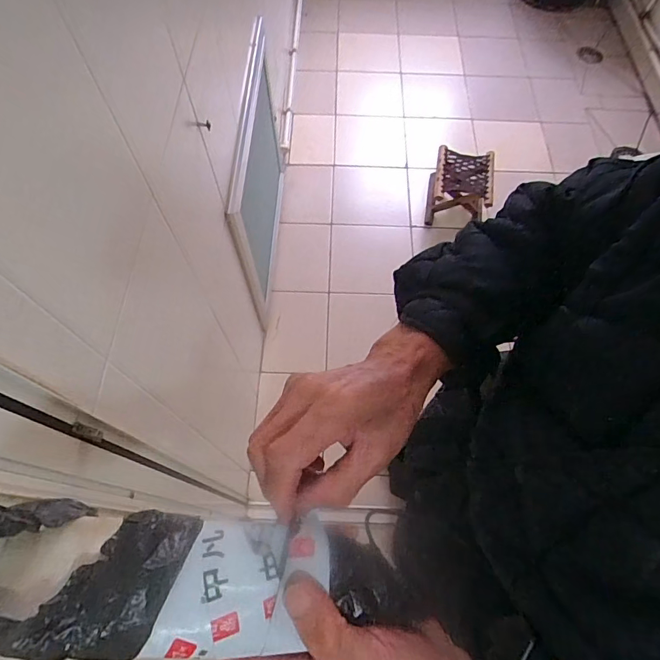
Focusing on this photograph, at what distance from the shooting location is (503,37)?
2244 millimetres

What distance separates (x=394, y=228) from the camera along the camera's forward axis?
1.801 m

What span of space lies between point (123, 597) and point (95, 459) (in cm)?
31.6

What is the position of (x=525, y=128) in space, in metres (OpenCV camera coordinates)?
(0.932, -0.963, 2.065)

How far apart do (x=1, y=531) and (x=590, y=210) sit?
39.8 cm

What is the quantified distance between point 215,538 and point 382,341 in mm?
179

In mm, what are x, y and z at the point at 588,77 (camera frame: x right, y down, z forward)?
(1257, -1228, 2110)

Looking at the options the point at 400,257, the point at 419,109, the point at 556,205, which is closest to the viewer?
the point at 556,205

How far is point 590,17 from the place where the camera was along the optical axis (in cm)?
217.7

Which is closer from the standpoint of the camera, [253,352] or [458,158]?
[253,352]

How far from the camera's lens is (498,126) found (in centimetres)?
208.2

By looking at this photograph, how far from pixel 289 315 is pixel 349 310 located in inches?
9.02

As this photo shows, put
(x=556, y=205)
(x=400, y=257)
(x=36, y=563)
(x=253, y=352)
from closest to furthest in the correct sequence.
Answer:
(x=36, y=563)
(x=556, y=205)
(x=253, y=352)
(x=400, y=257)

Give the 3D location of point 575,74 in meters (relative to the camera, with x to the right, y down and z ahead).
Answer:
(1.194, -1.246, 2.109)

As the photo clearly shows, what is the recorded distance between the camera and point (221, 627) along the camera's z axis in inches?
8.71

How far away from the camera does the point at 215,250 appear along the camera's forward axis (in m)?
1.323

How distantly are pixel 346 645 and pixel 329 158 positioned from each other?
6.554ft

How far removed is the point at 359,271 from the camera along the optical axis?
1.678 meters

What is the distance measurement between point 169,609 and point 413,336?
0.220 metres

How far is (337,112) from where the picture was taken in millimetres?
2170

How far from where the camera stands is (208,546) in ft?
0.773

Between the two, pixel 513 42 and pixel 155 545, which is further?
pixel 513 42

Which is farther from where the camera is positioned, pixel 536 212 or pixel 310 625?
pixel 536 212
